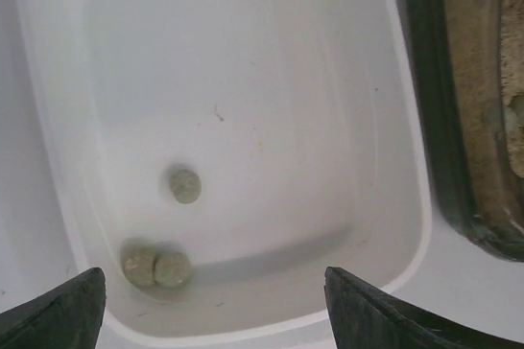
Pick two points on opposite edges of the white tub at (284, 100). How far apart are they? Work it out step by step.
Actual size ≈ 27.8 cm
Edges: (55, 182), (417, 121)
Apparent size = √((417 - 55)² + (182 - 121)²) = 367 px
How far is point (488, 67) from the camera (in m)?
0.287
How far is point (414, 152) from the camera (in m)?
0.290
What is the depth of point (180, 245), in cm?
35.0
